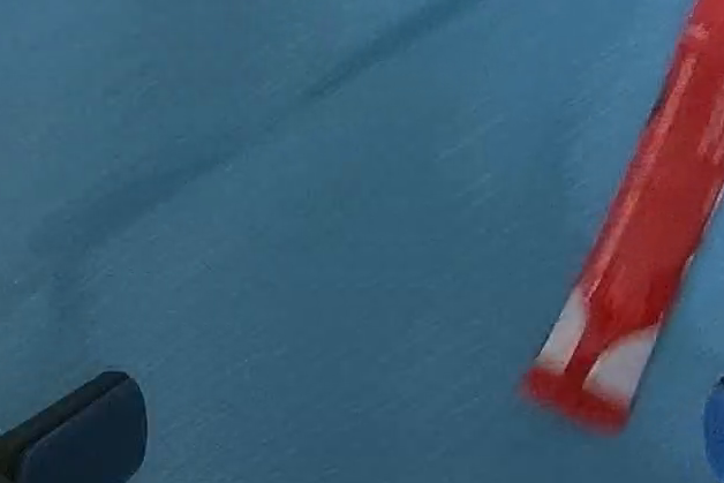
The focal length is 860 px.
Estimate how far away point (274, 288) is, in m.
0.19
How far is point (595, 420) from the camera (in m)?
0.18
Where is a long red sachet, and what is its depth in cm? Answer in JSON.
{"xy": [668, 202], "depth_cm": 18.6}
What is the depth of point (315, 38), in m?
0.19
